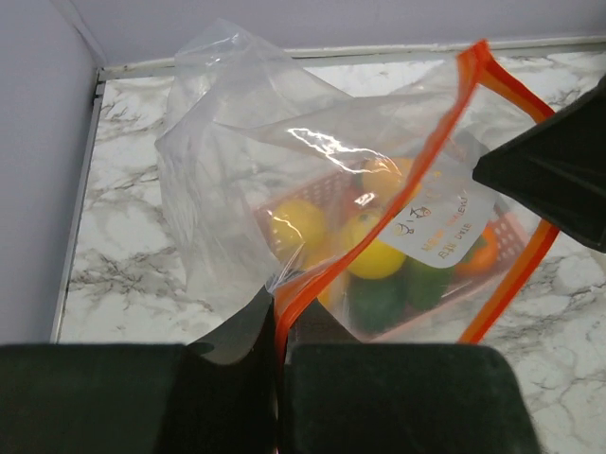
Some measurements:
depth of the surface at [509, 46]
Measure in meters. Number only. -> 0.619
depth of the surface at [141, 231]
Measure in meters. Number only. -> 0.550
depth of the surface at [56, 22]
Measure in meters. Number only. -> 0.563
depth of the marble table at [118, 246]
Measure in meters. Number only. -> 0.544
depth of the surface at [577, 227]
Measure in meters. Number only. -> 0.160
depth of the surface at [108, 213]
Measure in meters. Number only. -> 0.563
